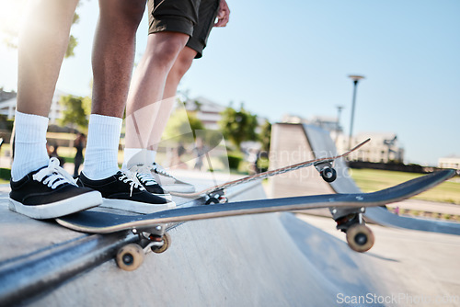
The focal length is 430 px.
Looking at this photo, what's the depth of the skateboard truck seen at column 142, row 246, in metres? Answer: 0.855 m
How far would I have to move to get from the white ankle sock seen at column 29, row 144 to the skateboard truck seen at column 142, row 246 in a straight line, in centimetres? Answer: 34.7 cm
